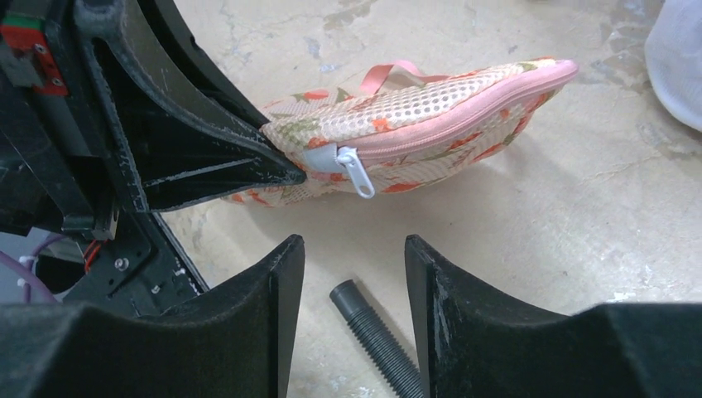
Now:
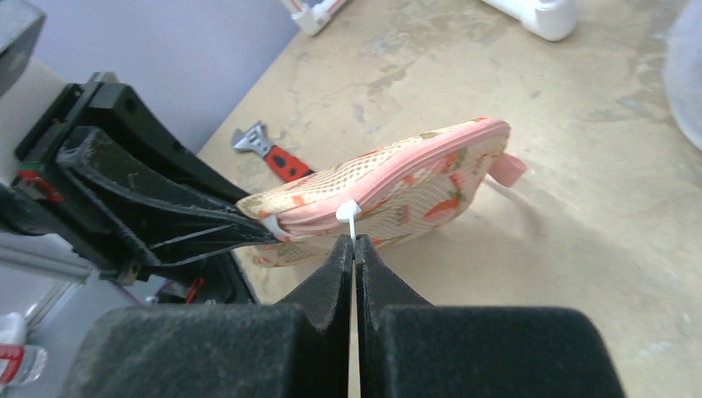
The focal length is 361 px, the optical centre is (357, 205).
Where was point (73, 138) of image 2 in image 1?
moved
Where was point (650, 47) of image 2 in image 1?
[622, 15]
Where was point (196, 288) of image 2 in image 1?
[100, 245]
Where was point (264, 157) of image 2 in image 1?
hidden
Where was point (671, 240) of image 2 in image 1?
[637, 200]
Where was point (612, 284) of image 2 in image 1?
[584, 240]
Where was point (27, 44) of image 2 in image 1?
moved
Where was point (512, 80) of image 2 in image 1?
[488, 32]
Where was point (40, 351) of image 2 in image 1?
out of view
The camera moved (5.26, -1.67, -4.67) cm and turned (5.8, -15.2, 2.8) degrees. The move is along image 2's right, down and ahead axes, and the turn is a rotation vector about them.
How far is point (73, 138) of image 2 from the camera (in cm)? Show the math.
Same point in image 1: it moved, so can't triangulate
Estimated depth ~ 16.0 cm
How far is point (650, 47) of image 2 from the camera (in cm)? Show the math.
Same point in image 1: (622, 15)
Lens distortion: small
With the camera's turn undone = (622, 15) rotated by (-5.8, 15.2, -2.8) degrees = (774, -3)
Parallax in x = 774 - 650 = 124 px
Pixels from centre = 774 - 357 = 417 px
Depth = (focal length * move right - pixels from centre * move ahead) / parallax = (361 * 5.26 - 417 * (-4.67)) / 124 = (1898.86 - (-1947.39)) / 124 = 3846.25 / 124 = 31.0 cm
